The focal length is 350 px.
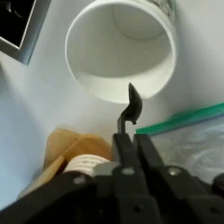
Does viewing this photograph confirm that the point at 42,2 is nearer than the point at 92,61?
No

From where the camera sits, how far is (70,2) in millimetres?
399

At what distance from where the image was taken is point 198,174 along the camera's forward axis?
0.45 metres

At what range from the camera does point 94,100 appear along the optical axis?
45.6 centimetres

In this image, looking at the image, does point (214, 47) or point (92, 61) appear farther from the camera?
point (214, 47)

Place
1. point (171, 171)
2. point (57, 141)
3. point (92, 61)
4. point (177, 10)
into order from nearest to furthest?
point (171, 171), point (92, 61), point (177, 10), point (57, 141)

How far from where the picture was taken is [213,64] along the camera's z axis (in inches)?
15.31

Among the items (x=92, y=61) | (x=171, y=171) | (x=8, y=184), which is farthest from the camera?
(x=8, y=184)

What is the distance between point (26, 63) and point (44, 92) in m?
0.05

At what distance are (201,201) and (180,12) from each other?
298 mm

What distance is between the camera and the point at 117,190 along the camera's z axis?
4.40 inches

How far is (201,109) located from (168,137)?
54 mm

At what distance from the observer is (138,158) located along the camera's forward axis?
0.15 metres

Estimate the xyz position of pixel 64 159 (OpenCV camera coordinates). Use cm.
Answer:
(-6.4, 6.5, 45.9)

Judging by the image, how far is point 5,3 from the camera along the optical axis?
1.400 feet

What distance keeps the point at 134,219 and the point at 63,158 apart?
1.220ft

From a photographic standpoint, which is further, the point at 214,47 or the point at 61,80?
the point at 61,80

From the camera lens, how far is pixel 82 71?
0.31m

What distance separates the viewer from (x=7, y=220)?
0.10 metres

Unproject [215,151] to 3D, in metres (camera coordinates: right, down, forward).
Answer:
(0.121, 0.047, 0.430)

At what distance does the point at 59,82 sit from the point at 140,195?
36.6 cm

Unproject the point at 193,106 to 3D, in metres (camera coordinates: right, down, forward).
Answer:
(0.093, -0.006, 0.419)

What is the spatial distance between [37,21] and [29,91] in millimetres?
106
